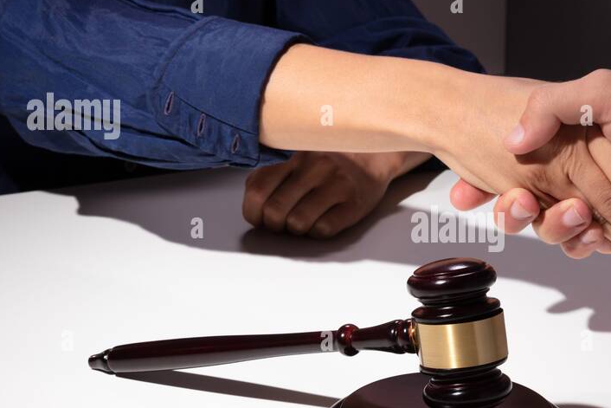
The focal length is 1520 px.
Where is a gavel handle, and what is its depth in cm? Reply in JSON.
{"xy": [252, 348], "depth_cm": 70.0}
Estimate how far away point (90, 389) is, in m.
0.731
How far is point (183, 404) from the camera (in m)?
0.717
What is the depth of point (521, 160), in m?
0.875
